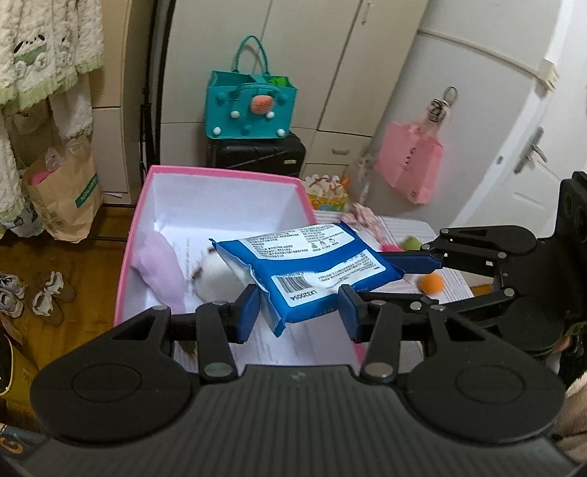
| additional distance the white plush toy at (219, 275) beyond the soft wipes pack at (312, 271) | 113mm |
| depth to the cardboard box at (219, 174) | 343mm |
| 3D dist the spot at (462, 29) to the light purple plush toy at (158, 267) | 1312mm |
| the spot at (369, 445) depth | 36mm |
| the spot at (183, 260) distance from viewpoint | 351mm |
